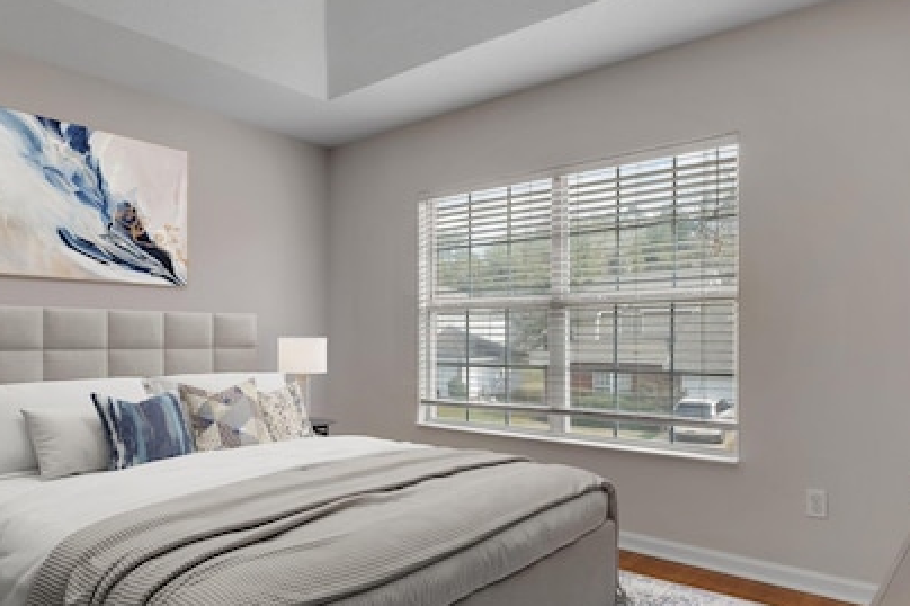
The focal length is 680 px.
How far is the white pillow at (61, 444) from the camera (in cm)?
267.4
